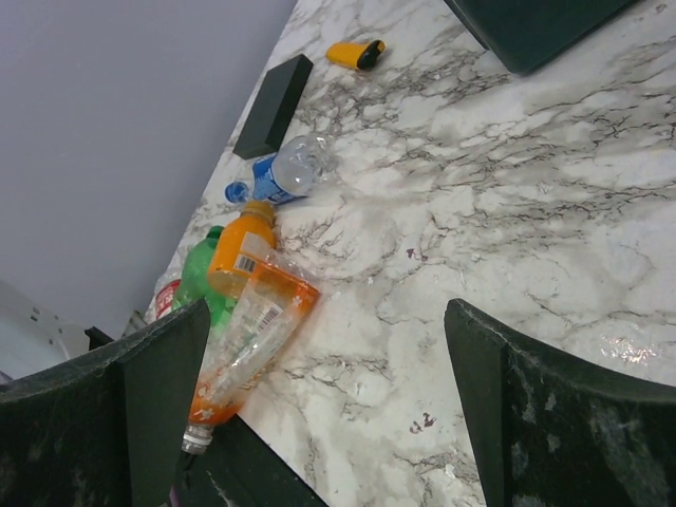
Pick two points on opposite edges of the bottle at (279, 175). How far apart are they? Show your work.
Real size ≈ 5.8 cm
Edge pixels: (268, 156), (294, 199)
Size in the image = sqrt((294 - 268)^2 + (199 - 156)^2) = 50 px
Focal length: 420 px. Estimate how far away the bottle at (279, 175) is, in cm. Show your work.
Depth = focal length * real size / size in the image = 420 * 5.8 / 50 = 48.7 cm
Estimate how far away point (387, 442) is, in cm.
30.0
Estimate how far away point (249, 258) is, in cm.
45.8
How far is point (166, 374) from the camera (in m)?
0.114
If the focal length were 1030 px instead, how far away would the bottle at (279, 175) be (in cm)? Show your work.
Depth = focal length * real size / size in the image = 1030 * 5.8 / 50 = 119.5 cm
